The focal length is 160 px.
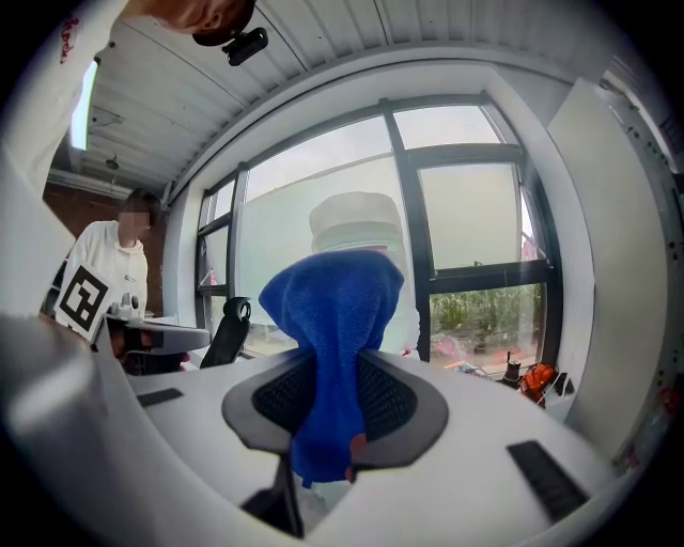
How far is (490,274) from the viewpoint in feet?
2.295

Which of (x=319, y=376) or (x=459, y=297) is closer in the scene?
(x=319, y=376)

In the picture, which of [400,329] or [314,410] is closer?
[314,410]

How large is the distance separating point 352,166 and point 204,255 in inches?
88.24

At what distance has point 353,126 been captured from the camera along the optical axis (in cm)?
114.8

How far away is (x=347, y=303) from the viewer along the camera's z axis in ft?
0.327

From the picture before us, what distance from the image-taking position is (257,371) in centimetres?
6.3

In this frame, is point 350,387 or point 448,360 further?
point 448,360

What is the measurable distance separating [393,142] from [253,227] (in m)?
1.447

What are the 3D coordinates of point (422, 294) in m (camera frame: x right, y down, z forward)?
(0.453, 0.126, 0.821)

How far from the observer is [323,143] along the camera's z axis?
4.099ft

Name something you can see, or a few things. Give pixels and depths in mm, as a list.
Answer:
- bottle [357, 225]: 355 mm
- cloth [331, 342]: 95 mm

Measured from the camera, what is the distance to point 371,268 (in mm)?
107

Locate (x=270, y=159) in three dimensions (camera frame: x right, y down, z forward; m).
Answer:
(-0.770, -1.247, 1.503)

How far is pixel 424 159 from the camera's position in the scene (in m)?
0.885

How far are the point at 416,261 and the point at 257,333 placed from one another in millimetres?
1550

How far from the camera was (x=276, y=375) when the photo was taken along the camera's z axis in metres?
0.062

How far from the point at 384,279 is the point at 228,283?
69.65 inches
